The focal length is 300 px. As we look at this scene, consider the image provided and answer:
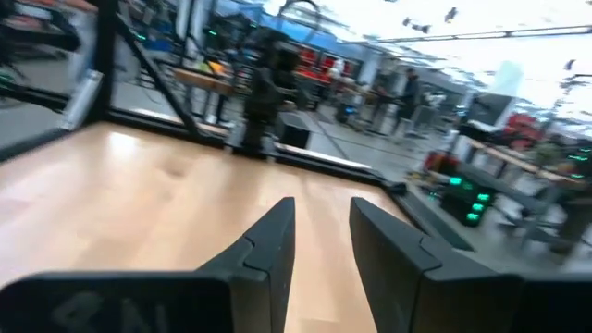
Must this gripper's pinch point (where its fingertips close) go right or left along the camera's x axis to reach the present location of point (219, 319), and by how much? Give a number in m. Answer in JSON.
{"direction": "left", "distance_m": 0.019}

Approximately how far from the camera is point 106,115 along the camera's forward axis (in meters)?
0.713

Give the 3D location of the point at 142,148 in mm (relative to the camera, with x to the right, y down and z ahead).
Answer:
(-315, -33, 625)

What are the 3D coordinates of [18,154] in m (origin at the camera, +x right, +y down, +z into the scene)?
(-0.432, -0.014, 0.466)

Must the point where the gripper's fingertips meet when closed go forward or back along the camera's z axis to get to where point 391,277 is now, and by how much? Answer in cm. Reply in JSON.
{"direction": "back", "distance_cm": 3.5}

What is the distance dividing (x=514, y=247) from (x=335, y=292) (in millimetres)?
3986

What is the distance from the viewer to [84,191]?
1.396 ft

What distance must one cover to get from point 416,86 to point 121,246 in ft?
19.335

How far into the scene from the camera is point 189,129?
0.747m

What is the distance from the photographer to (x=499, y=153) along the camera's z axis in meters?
3.788

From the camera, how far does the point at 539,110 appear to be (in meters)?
3.729

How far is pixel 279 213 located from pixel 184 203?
16.61 inches

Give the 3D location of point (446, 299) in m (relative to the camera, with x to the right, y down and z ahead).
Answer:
(0.027, 0.024, 0.053)

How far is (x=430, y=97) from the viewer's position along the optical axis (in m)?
5.462

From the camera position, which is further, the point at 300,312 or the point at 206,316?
the point at 300,312

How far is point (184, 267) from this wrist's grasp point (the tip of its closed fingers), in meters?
0.293

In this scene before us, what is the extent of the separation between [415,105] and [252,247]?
19.855 feet

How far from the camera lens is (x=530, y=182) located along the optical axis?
11.799 feet

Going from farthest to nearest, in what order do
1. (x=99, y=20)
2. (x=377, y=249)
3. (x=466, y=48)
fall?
(x=466, y=48) → (x=99, y=20) → (x=377, y=249)

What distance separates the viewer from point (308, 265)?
0.419m

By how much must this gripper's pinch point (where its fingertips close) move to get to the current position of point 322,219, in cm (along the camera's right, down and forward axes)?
(4.3, 8.5, 45.4)

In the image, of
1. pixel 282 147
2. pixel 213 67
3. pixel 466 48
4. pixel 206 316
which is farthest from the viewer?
pixel 466 48

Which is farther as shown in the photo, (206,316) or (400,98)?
(400,98)

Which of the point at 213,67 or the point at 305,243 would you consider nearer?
the point at 305,243

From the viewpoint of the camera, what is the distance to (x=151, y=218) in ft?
1.358

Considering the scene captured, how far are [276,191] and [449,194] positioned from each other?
401.4 centimetres

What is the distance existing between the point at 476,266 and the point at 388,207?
0.689 meters
